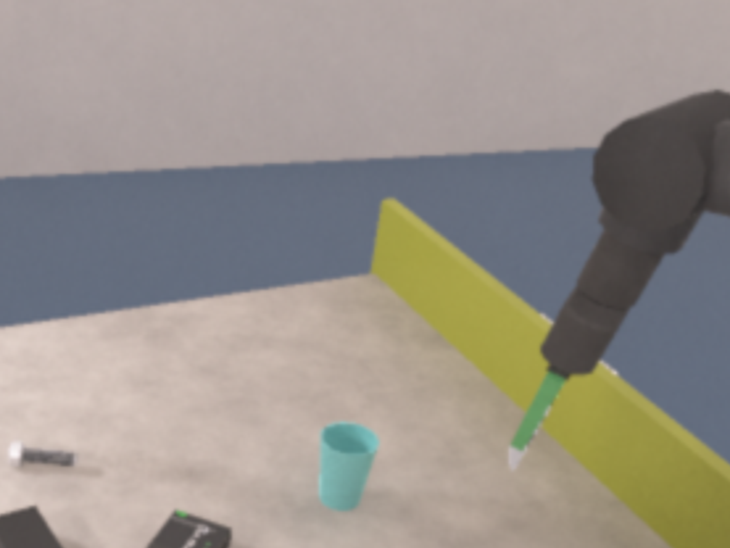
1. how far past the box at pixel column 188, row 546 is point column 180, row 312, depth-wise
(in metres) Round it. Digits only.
0.5
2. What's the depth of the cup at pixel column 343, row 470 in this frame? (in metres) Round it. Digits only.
1.3
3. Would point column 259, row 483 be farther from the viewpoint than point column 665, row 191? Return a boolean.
true
